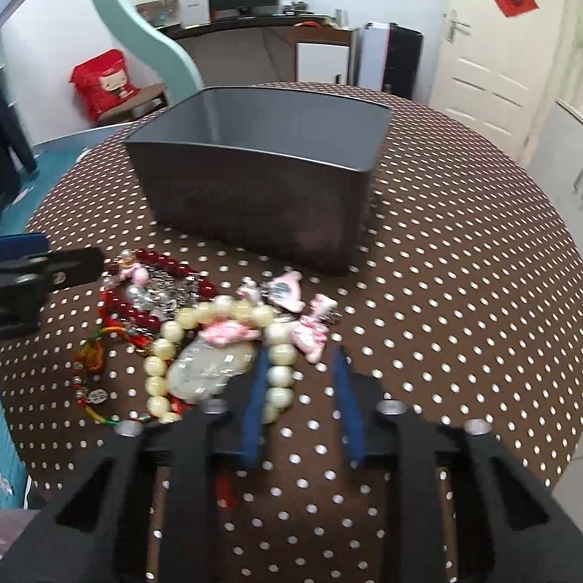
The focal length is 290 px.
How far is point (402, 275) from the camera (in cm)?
16.0
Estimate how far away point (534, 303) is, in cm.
14.7
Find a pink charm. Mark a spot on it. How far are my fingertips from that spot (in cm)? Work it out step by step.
Where the fingertips would meet: at (303, 361), depth ≈ 12.9 cm
Pink charm: at (222, 332), depth ≈ 12.8 cm
Forward = object depth - fingertip depth = 12.8 - 12.9 = -0.1 cm
Right of the fingertips ≈ -3.7 cm
Down from the fingertips ≈ -1.3 cm
Distance = sqrt(forward^2 + right^2 + down^2) = sqrt((-0.1)^2 + (-3.7)^2 + (-1.3)^2) = 3.9 cm
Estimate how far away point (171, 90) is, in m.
0.629
